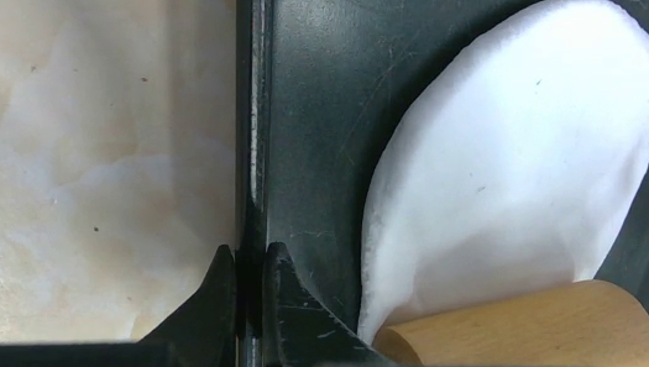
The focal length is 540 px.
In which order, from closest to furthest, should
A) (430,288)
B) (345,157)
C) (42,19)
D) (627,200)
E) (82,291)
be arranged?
(42,19), (82,291), (345,157), (430,288), (627,200)

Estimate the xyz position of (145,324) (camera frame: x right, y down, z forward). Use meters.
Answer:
(-0.052, 0.041, 0.150)

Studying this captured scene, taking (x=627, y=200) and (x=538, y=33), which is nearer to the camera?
(x=538, y=33)

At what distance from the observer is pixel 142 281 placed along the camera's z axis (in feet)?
0.472

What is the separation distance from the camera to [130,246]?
5.43 inches

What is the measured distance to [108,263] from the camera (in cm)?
13.7

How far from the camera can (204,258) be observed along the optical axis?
15.0cm

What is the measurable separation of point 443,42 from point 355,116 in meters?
0.033

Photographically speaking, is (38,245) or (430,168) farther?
(430,168)

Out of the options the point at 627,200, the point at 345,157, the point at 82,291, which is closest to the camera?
the point at 82,291

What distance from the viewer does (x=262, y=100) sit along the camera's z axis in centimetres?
13.2

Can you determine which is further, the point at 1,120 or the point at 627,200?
the point at 627,200

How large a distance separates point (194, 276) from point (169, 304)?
11mm

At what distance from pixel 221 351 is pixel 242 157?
62 millimetres

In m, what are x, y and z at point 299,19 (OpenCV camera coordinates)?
(-0.007, -0.041, 0.134)

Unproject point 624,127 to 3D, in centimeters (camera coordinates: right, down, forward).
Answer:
(10.0, -1.9, 19.3)

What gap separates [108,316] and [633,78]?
0.178 meters

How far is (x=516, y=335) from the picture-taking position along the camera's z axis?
18.4cm

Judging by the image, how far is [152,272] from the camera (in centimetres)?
14.4

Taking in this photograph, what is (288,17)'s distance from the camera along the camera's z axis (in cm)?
13.3

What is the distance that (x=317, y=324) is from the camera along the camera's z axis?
0.095m

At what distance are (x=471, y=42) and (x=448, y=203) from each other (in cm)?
4.8

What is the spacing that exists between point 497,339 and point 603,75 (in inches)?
3.51
